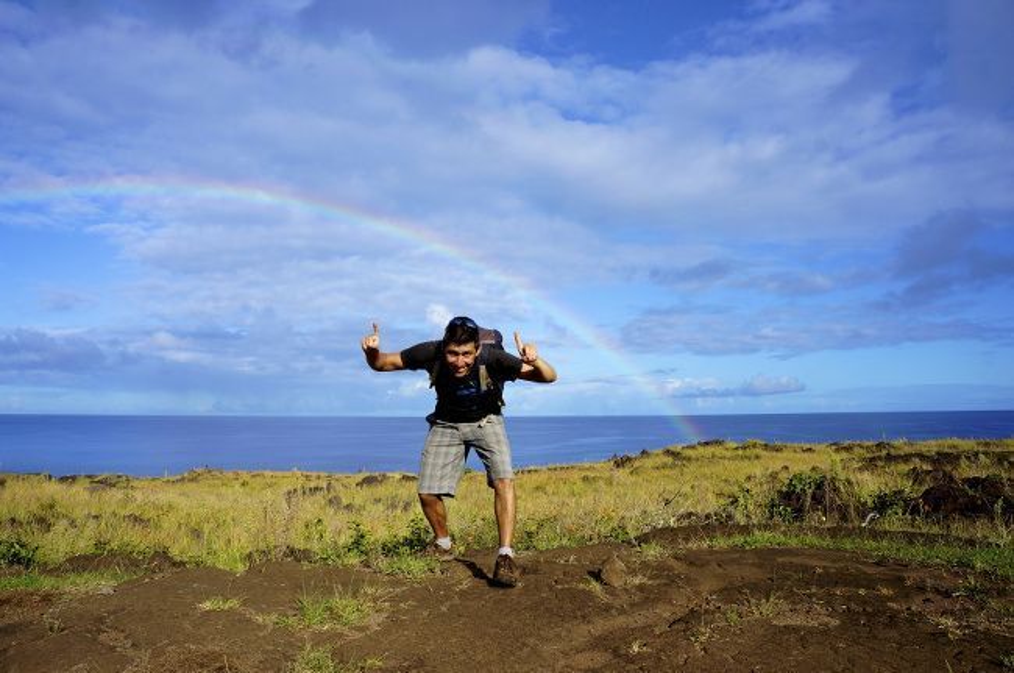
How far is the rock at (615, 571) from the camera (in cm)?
549.2
